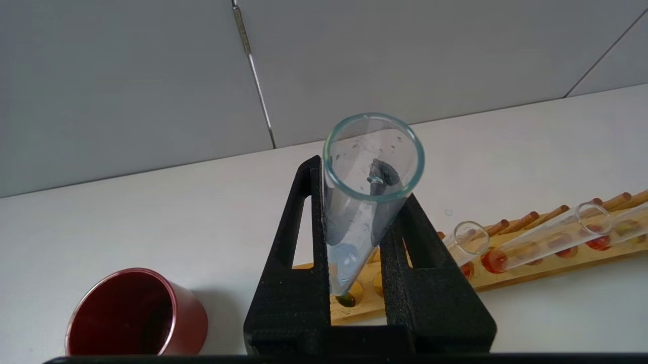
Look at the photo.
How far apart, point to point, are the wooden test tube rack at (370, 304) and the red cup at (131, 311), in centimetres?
Approximately 22.2 cm.
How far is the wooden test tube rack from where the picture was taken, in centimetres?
Approximately 25.0 cm.
